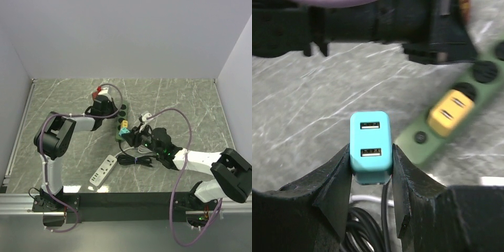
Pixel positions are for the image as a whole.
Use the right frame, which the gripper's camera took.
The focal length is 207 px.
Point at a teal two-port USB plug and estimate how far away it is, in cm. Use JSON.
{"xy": [370, 146], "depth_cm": 12.4}
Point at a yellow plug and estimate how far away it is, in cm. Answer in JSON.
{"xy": [448, 112], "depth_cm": 22.6}
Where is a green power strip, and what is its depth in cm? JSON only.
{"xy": [484, 91], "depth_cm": 25.5}
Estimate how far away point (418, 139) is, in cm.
25.3
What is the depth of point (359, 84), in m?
0.375
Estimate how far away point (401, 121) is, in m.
0.312
